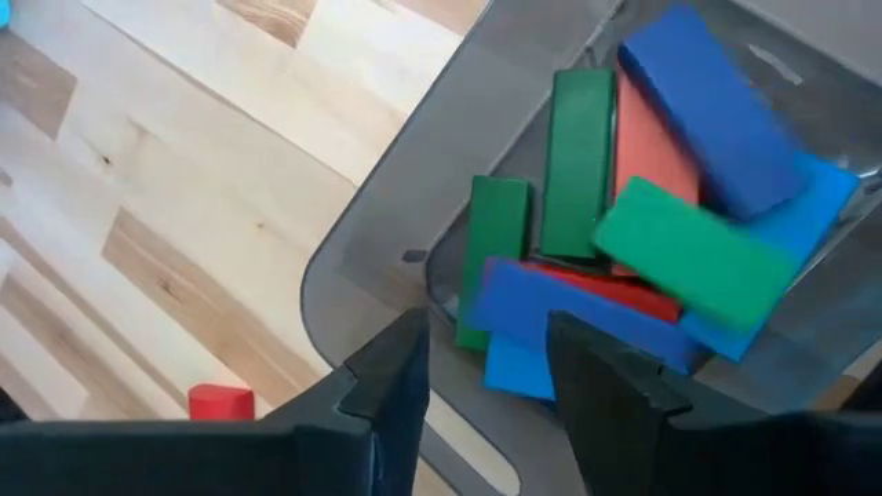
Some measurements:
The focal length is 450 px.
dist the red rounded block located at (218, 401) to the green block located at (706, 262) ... 0.244 m
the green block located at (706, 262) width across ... 0.031 m
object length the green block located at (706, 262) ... 0.062 m
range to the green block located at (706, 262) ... 0.153 m
